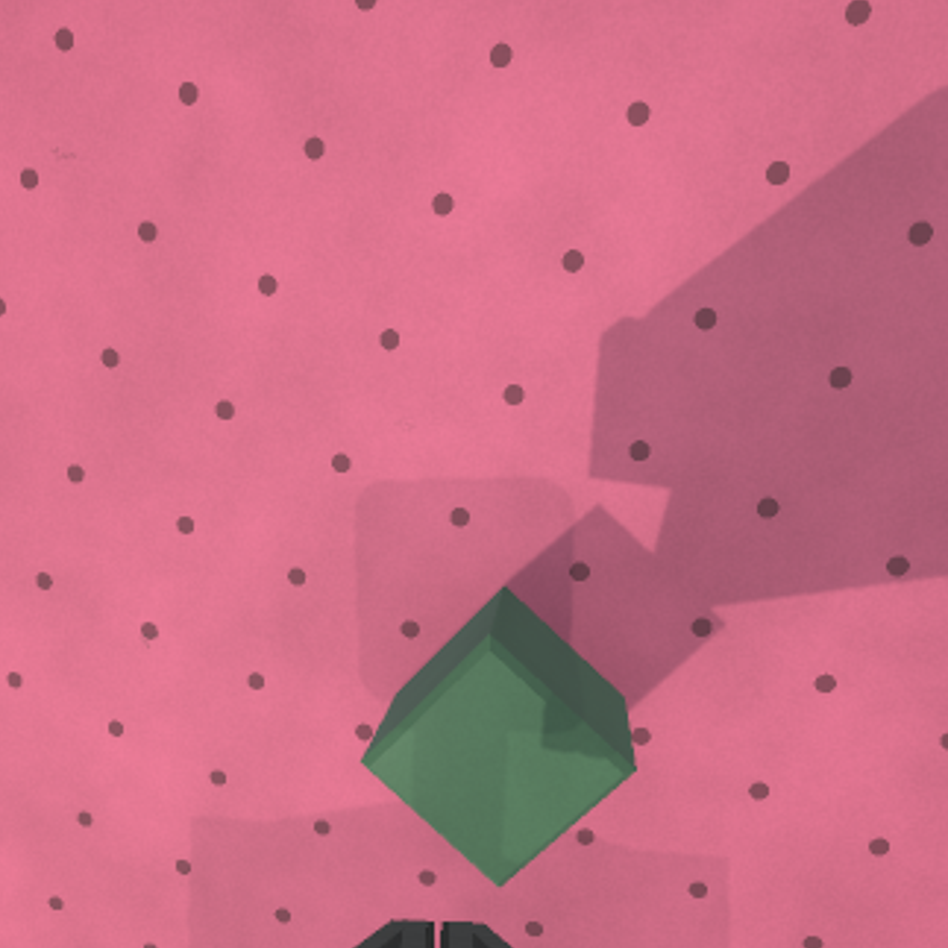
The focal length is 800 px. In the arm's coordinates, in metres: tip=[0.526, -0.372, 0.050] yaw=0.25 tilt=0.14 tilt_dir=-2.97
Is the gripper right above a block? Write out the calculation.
Block: pixel (503, 738)
Spot straight below the gripper: (466, 814)
Offset right in the image ≈ 0.006 m
Offset up in the image ≈ 0.014 m
Image right, in the arm's axes = (cos(yaw), sin(yaw)) = (cos(0.25), sin(0.25)) = (0.969, 0.247)
Image up, in the arm's axes = (-sin(yaw), cos(yaw)) = (-0.247, 0.969)
Move = offset right × image right + offset up × image up = 0.006 × (0.969, 0.247) + 0.014 × (-0.247, 0.969) = (0.002, 0.015) m
Goal = tip + move = (0.526, -0.372) + (0.002, 0.015) = (0.528, -0.357) m
Distance to move = √(0.002² + 0.015²) = 0.015 m
Lined up (within 0.02 m)? 0.015 < 0.02, so yes
